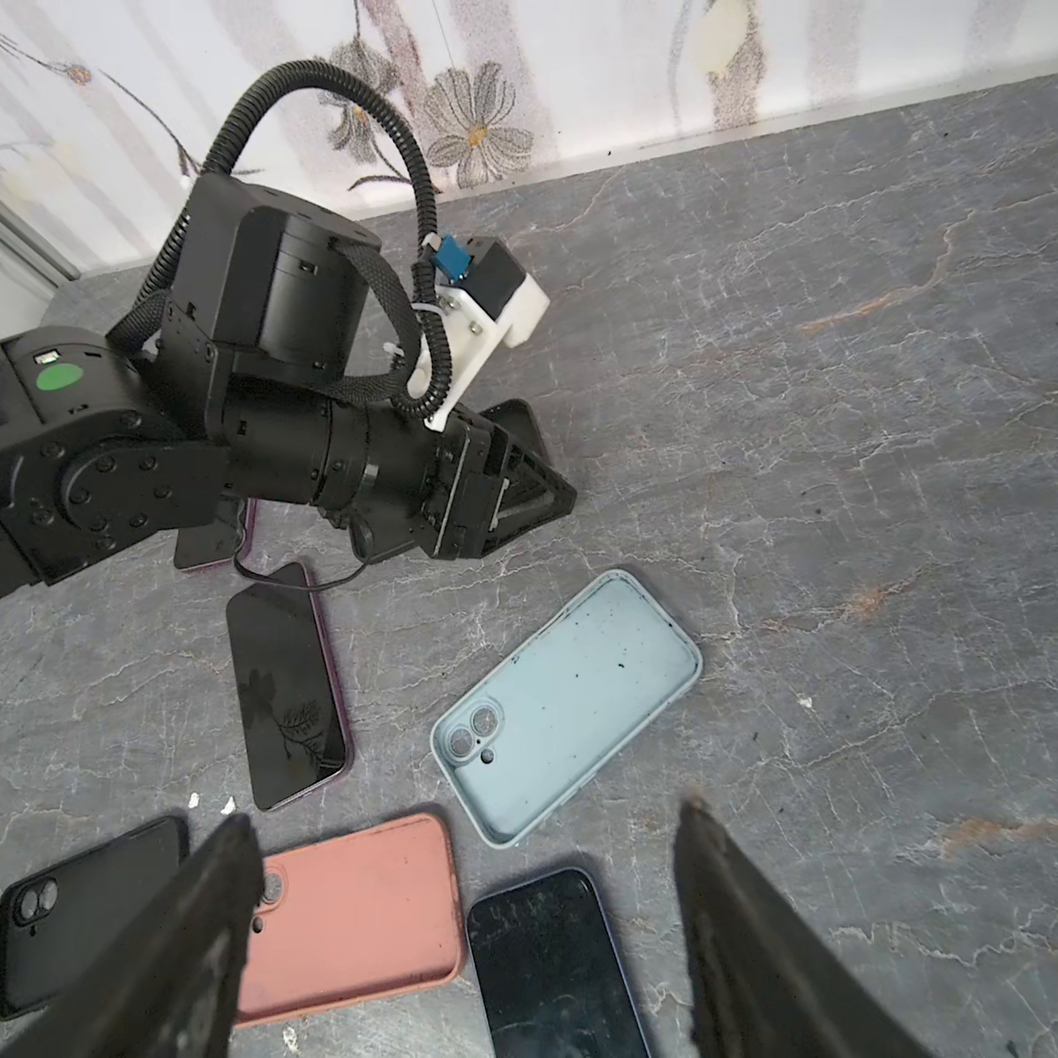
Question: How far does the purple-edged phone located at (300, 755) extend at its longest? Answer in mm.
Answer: approximately 135mm

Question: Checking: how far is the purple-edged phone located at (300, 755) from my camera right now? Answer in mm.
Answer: approximately 379mm

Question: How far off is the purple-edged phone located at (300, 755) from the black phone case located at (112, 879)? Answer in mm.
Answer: approximately 154mm

